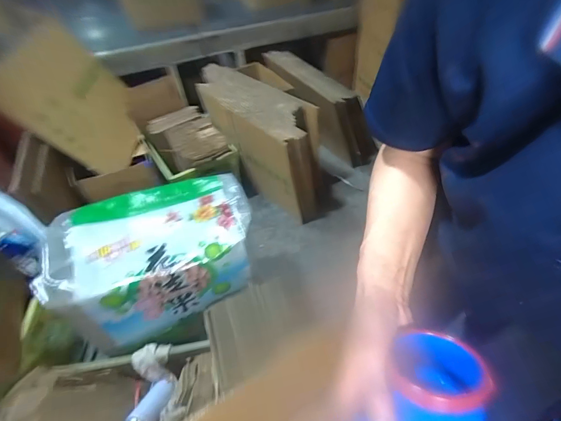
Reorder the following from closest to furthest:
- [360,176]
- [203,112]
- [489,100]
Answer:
[489,100]
[360,176]
[203,112]

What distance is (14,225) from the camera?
1164 millimetres

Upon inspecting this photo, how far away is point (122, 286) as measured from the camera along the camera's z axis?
832 millimetres

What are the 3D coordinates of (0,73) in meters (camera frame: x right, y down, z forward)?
(-0.980, -0.486, 1.240)

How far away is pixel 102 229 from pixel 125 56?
1.12 meters

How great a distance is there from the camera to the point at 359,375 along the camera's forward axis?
9.25 inches

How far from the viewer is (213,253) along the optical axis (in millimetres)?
881

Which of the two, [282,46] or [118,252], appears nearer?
[118,252]

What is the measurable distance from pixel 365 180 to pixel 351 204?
17.9 centimetres

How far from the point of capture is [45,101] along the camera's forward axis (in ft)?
4.36

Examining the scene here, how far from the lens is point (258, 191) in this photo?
1.66m

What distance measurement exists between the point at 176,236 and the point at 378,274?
2.402ft

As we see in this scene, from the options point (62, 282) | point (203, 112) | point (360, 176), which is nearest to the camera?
point (62, 282)

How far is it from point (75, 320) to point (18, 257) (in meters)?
0.45

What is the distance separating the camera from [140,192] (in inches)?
39.27

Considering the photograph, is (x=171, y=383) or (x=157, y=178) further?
(x=157, y=178)

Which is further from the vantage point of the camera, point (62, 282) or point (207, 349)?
point (207, 349)

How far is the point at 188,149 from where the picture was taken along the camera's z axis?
1.47 meters

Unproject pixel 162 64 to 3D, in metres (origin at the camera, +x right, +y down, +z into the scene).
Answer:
(-0.610, -0.770, 1.749)

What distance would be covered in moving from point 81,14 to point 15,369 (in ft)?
6.97

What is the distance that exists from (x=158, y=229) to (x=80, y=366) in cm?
41.7

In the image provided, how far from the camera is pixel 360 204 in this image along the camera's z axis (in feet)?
5.13

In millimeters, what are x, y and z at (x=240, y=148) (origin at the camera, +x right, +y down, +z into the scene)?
(-186, -296, 1547)
